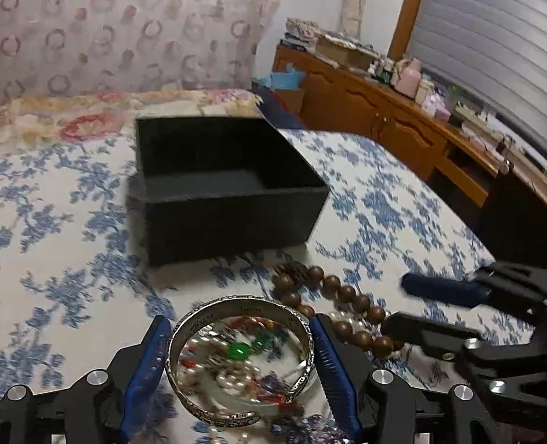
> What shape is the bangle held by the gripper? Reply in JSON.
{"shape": "round ring"}
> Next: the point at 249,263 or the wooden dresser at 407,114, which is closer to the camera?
The point at 249,263
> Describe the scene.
A gripper holds a shiny bangle over a pile of beaded jewellery on a cloth with a blue floral pattern. An open, empty box stands just behind the pile. In the background are a patterned curtain, a wooden cabinet with items on top, and a window with blinds.
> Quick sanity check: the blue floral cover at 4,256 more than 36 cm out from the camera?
Nope
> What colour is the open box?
Black
